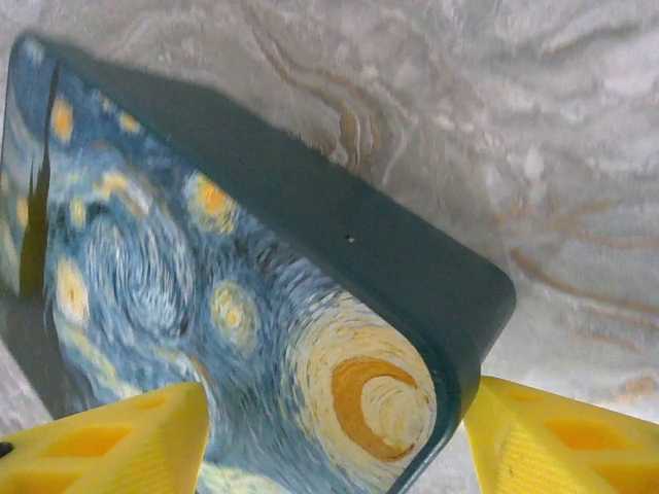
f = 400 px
1. Need to know the nearer one: the surface at <211, 87> or the surface at <510, 195>.
the surface at <510, 195>
2. quick check: the surface at <508, 349> or the surface at <597, 79> closer to cam?
the surface at <597, 79>
3. the surface at <282, 306> further than 3.9 centimeters from cam
True or false?
true
4. If you measured straight from the surface at <597, 79> to the surface at <211, 87> with a ruler, what would you get?
15.3 centimeters
5. How far does the camera sit from the surface at <543, 165>?
11.9 centimeters
